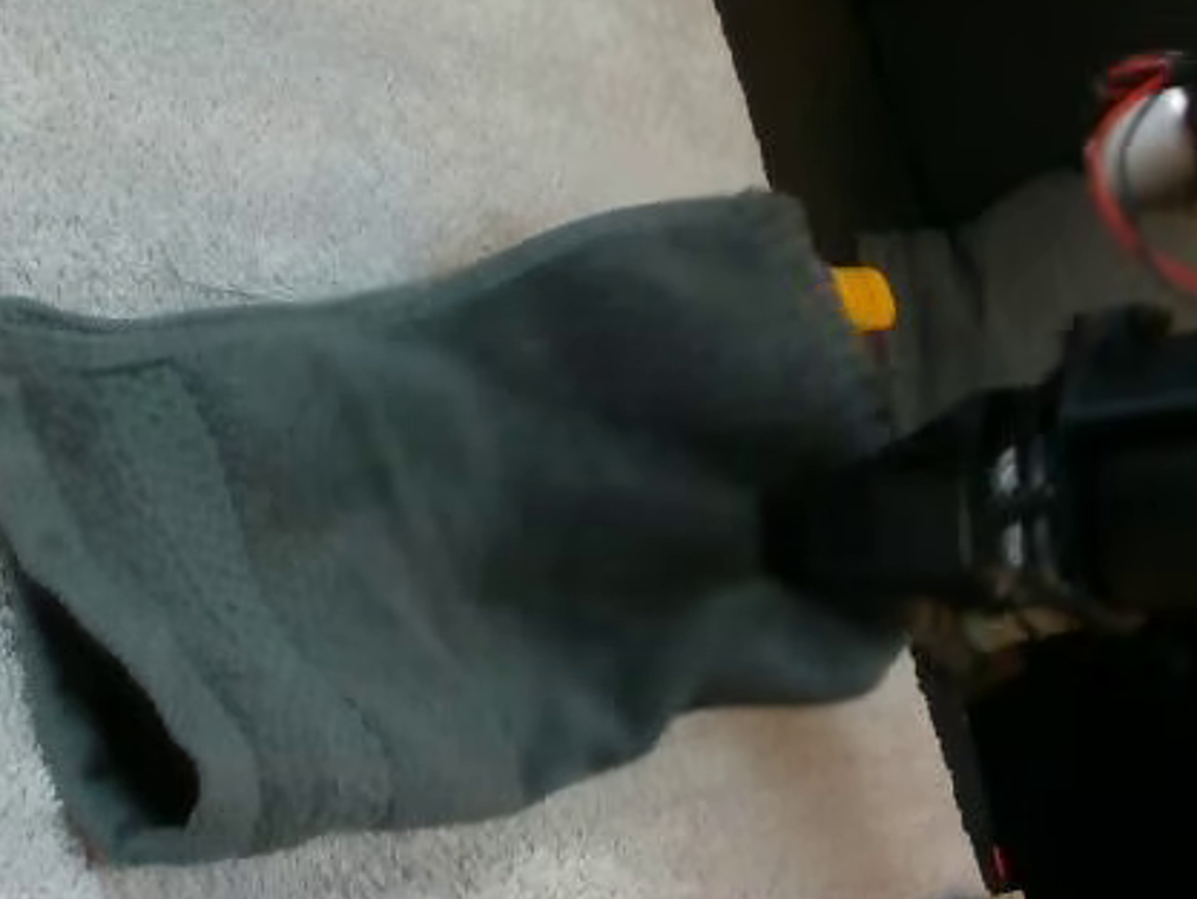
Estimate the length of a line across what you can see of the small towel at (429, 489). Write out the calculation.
Physical span ≈ 13.8 cm
Edge pixels: (402, 289), (474, 816)
Apparent span = √((474 − 402)² + (816 − 289)²) = 532 px
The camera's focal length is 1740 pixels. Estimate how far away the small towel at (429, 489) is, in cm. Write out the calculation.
Distance = focal length × physical span / apparent span = 1740 × 13.8 / 532 = 45.1 cm
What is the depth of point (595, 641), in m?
0.473
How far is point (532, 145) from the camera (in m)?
0.552
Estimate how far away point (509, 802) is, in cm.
43.8
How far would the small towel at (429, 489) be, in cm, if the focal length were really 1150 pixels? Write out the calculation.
Distance = focal length × physical span / apparent span = 1150 × 13.8 / 532 = 29.8 cm
